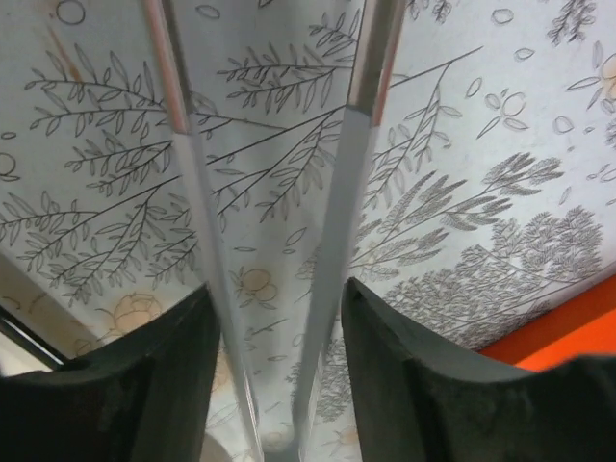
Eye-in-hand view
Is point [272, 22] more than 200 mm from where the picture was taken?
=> no
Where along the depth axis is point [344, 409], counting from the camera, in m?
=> approx. 0.204 m
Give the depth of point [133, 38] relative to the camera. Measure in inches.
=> approx. 4.1 in
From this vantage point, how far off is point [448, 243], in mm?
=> approx. 167 mm
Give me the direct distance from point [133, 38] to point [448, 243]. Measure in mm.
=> approx. 130 mm
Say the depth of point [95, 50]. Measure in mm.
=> approx. 102 mm
